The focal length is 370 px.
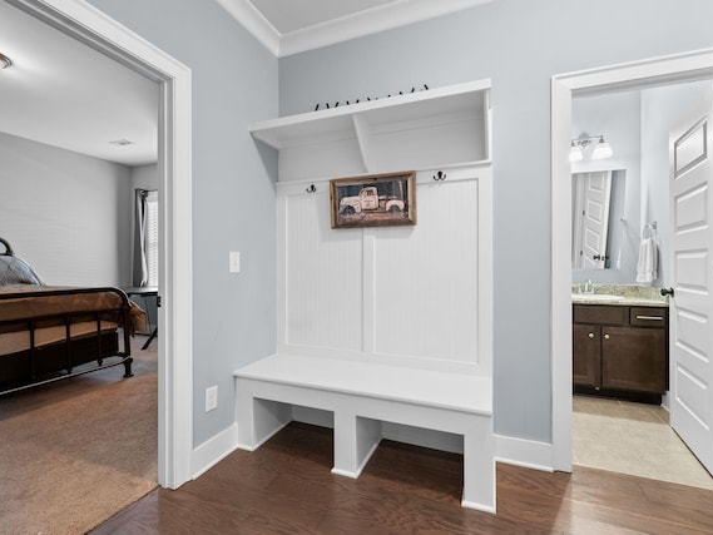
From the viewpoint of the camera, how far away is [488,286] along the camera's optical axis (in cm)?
201

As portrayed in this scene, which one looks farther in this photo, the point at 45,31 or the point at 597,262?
the point at 597,262

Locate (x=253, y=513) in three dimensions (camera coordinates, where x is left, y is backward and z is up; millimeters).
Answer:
(442, -1614, -1059)

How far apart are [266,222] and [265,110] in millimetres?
724

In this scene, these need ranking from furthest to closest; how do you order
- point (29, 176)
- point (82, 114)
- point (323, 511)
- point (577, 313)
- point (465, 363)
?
point (29, 176), point (82, 114), point (577, 313), point (465, 363), point (323, 511)

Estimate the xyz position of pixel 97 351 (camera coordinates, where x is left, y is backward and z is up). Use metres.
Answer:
(2.39, -3.46, -0.77)

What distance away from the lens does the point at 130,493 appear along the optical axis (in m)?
1.77

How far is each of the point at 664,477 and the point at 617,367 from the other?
1.15 m

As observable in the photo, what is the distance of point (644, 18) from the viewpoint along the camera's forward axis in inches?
69.6

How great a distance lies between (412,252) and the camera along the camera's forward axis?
7.18 ft

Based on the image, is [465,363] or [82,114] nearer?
[465,363]

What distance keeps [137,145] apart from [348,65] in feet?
12.5

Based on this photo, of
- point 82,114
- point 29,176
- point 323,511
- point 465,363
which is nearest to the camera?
point 323,511

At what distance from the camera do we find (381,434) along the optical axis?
90.3 inches

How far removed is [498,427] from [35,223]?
5754 mm

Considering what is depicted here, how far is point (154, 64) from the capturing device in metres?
1.66

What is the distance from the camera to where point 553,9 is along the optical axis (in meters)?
1.91

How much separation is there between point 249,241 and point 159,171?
644mm

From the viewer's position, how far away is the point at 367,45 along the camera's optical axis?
232 cm

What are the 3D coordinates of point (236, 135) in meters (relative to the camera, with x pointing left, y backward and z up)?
(0.70, -2.18, 0.77)

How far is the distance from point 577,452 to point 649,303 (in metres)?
1.39

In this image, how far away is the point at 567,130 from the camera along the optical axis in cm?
190

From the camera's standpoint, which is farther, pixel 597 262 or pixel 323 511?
pixel 597 262
